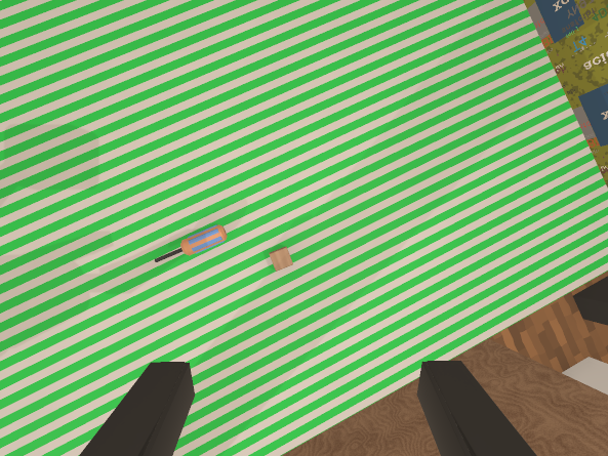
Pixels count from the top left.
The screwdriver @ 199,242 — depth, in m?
0.340 m
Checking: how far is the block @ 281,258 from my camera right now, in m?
0.349 m
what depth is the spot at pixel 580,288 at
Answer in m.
1.362 m
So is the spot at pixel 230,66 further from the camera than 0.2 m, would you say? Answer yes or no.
Yes
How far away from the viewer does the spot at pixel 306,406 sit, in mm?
369 mm
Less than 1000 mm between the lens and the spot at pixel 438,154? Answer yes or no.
Yes
